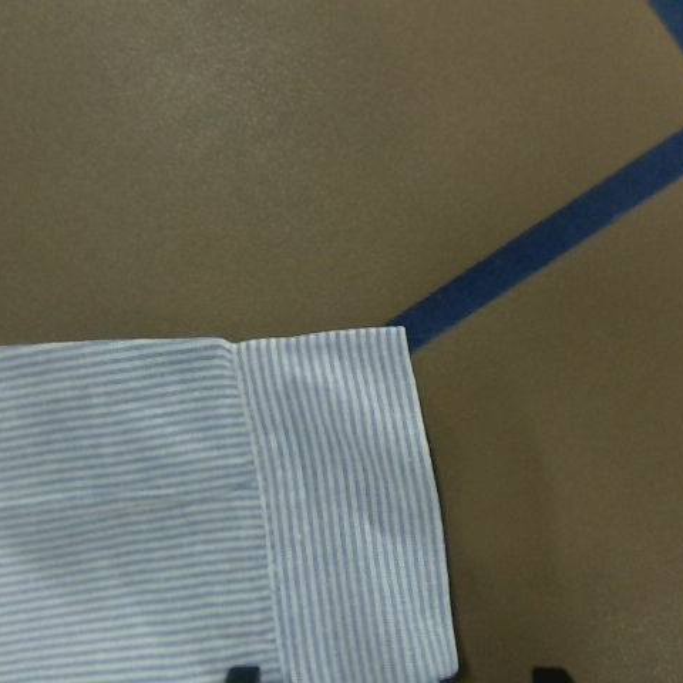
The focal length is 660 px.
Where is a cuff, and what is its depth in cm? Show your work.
Pixel: (337, 498)
Opposite edges: (270, 522), (439, 498)
Size in the image = √((439 − 270)² + (522 − 498)²) = 171 px
True size ≈ 4.3 cm
Distance = focal length × true size / size in the image = 660 × 4.3 / 171 = 16.6 cm
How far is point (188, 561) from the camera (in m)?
0.169
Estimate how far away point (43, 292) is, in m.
0.177
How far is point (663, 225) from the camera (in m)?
0.163
